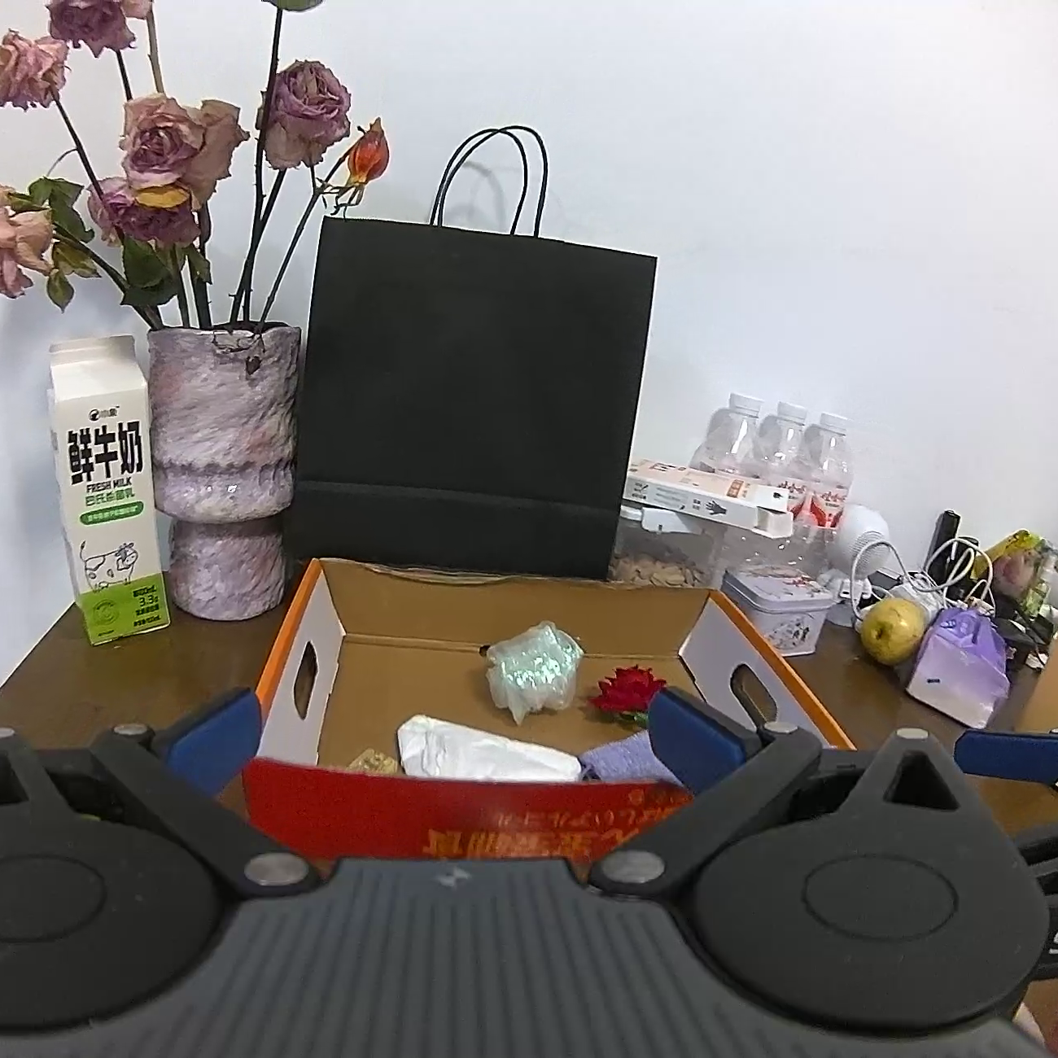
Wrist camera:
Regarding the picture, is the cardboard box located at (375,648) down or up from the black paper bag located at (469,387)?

down

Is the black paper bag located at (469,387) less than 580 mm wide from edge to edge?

yes

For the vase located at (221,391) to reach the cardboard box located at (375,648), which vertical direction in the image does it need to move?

down

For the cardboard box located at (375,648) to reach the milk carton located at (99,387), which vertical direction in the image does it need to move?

up

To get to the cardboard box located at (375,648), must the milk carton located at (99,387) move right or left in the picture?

right

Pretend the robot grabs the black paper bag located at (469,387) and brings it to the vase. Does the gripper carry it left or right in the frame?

left

